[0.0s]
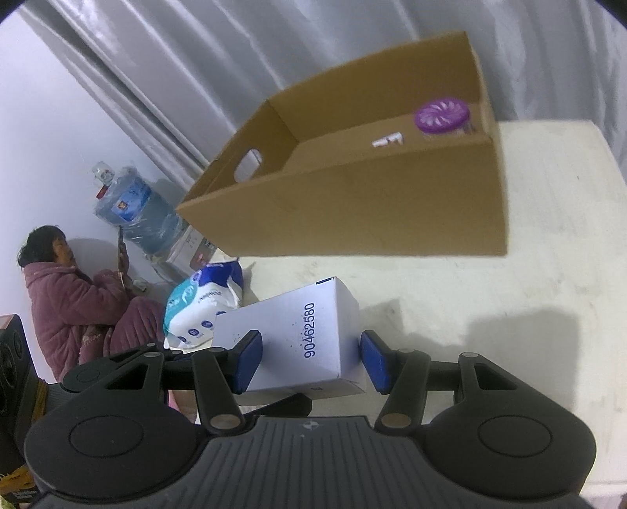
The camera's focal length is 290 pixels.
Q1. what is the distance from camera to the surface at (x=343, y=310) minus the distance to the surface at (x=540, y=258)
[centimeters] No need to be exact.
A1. Something like -6 cm.

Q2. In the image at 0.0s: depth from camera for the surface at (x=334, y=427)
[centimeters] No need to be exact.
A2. I'd estimate 5 cm.

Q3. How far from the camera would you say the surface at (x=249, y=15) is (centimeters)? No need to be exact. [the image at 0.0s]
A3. I'd say 40 cm.

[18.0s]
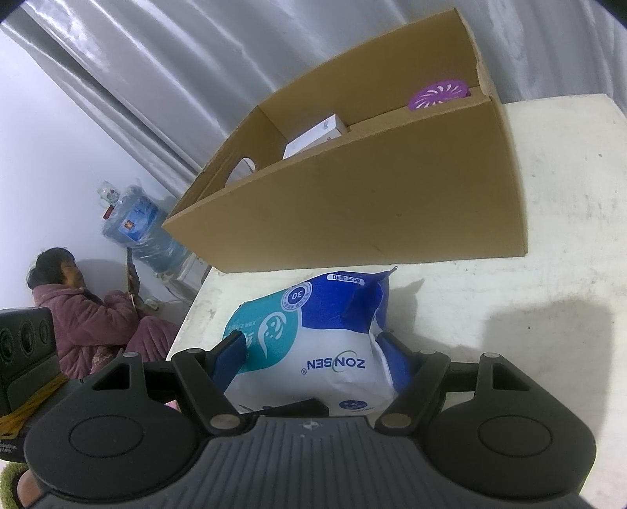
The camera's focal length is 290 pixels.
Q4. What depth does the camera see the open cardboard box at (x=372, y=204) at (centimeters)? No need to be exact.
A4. Estimated at 16 cm.

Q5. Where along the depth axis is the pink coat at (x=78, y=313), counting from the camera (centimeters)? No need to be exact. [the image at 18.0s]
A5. Depth: 61 cm.

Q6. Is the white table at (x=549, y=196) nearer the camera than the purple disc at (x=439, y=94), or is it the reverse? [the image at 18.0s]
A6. The white table is closest.

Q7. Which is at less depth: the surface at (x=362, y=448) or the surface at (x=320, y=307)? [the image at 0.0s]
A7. The surface at (x=362, y=448).

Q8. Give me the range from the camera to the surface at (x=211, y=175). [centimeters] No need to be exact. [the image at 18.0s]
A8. Approximately 35 cm.

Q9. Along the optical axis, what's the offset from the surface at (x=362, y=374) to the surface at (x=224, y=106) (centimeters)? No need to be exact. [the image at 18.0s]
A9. by 43 cm

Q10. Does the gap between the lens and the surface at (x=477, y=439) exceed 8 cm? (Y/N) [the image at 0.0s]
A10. N.

